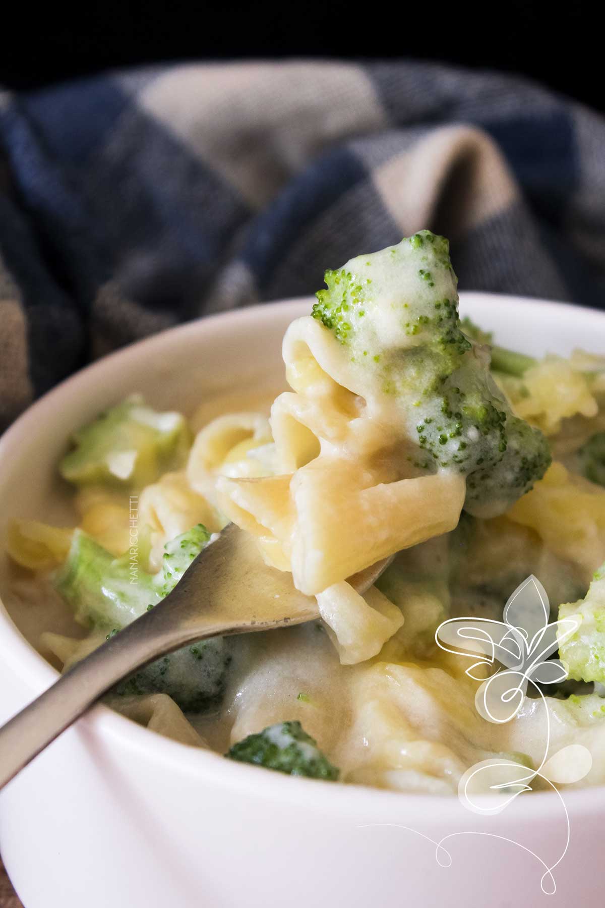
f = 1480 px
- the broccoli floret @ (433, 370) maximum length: 1.8 inches
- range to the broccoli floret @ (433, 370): 9.1 inches
